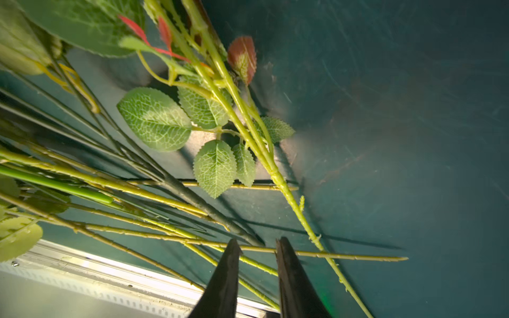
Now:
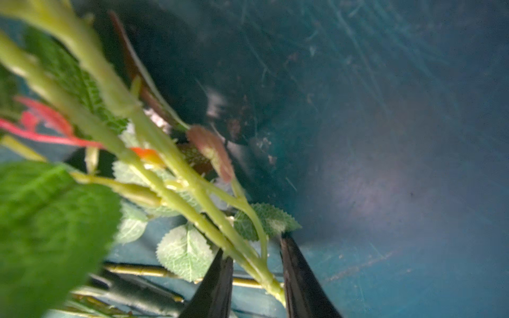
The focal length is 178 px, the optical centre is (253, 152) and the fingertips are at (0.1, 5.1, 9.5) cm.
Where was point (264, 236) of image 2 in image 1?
[271, 141]
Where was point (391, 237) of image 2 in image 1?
[359, 141]
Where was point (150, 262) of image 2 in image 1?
[188, 176]
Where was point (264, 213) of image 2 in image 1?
[268, 124]
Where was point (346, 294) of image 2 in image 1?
[332, 197]
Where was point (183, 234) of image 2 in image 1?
[214, 146]
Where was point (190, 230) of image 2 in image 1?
[218, 143]
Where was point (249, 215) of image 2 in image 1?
[260, 124]
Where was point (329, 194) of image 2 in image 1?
[313, 104]
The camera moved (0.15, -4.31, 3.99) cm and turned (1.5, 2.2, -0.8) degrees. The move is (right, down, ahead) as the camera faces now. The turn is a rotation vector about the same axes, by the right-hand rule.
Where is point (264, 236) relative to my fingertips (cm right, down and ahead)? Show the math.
In image 1: (271, 141)
Lens distortion: small
With the camera's turn undone = (271, 141) rotated by (-1.5, -2.2, 0.8) degrees = (264, 146)
Shift in y = 146 - 236 = -90 px
Pixels from centre = 146 - 152 = -6 px
Depth = (focal length * move down - pixels from centre * move ahead) / shift = (178 * (-4.31) - (-6) * 3.99) / (-90) = (-767.18 - (-23.94)) / (-90) = -743.24 / (-90) = 8.3 cm
Right of the camera: about 0.5 cm
Down from the camera: about 3.6 cm
From the fingertips = (right, down, depth) - fingertips = (0.5, 3.6, 8.3) - (0.1, 5.1, 9.5) = (0.4, -1.5, -1.2) cm
Would the fingertips close on that exact spot? no
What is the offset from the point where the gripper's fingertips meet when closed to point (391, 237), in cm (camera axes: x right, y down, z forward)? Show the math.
In image 1: (359, 141)
Lens distortion: small, but non-square pixels can throw off triangulation
Depth by eye: about 8.9 cm
Right of the camera: about 6.9 cm
Down from the camera: about 4.0 cm
From the fingertips = (right, down, depth) - fingertips = (6.9, 4.0, 8.9) - (0.1, 5.1, 9.5) = (6.8, -1.1, -0.6) cm
Would the fingertips close on that exact spot? no
